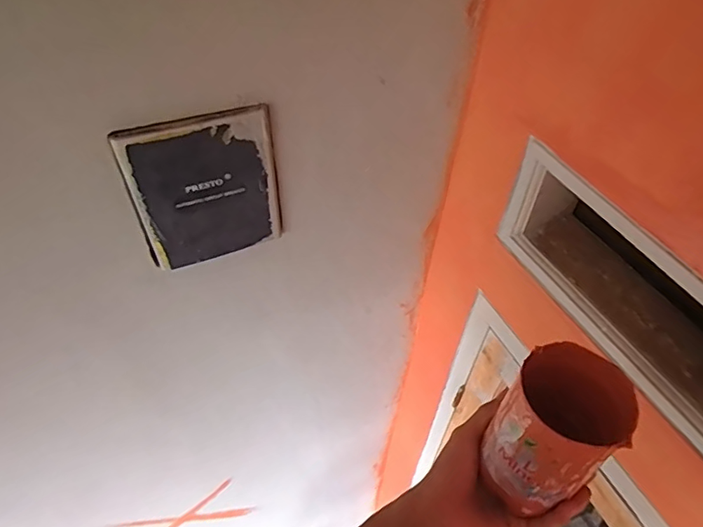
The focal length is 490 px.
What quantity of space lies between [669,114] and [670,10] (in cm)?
7.8

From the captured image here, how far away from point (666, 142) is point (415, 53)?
0.853 feet

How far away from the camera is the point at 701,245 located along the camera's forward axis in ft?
1.301

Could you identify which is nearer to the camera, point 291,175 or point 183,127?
point 183,127

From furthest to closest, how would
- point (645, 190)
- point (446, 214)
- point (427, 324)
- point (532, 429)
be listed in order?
1. point (427, 324)
2. point (446, 214)
3. point (645, 190)
4. point (532, 429)

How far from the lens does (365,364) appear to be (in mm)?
1033

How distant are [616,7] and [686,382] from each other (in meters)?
0.367

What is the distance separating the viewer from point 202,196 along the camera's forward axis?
530mm

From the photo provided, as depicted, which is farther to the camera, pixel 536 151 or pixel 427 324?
pixel 427 324

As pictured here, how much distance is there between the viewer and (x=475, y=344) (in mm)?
811

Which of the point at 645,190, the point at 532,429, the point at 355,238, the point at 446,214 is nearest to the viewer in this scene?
the point at 532,429

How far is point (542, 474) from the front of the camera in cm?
35.6

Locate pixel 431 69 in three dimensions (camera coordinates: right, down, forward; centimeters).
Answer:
(8.9, -21.7, 54.9)

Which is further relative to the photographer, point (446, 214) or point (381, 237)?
point (446, 214)

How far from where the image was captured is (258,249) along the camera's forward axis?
0.623 metres

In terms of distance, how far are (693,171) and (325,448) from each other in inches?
42.06

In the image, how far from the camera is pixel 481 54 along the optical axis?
564mm

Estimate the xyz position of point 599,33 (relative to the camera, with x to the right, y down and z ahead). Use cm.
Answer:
(21.8, -20.3, 42.7)

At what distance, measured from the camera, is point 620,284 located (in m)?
0.561

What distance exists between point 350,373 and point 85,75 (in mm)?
792

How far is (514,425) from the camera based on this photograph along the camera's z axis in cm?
36.4

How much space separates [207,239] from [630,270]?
497mm

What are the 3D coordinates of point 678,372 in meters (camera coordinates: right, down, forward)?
(0.337, 0.112, 0.499)
